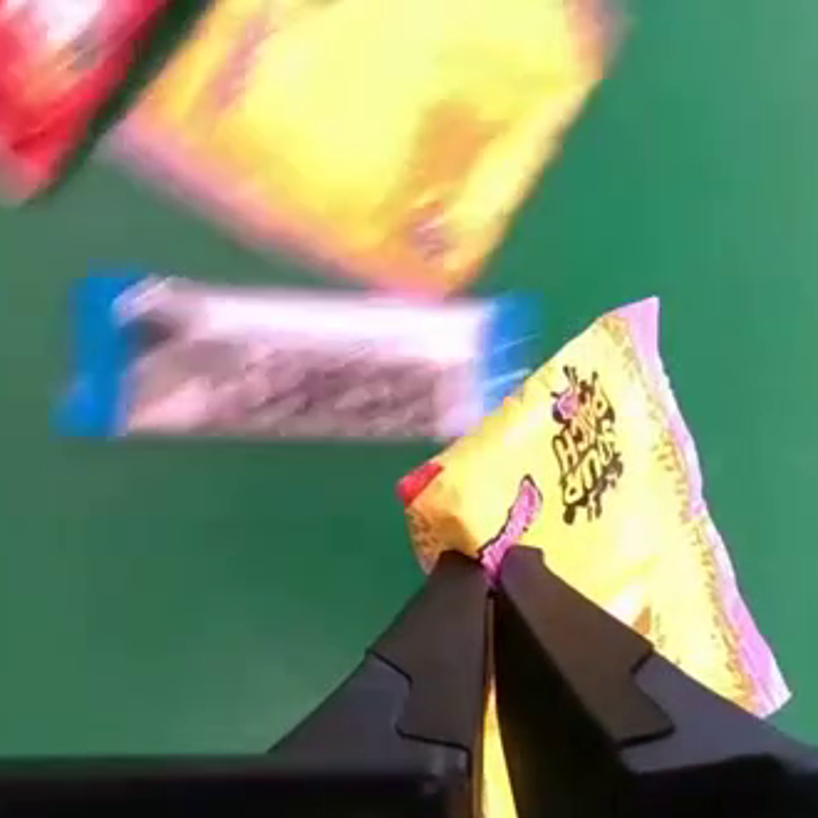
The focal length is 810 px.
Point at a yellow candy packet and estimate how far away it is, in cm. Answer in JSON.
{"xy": [350, 120], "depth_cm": 17.0}
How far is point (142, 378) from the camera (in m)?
0.166
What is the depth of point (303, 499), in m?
0.178
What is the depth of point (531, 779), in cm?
8.2
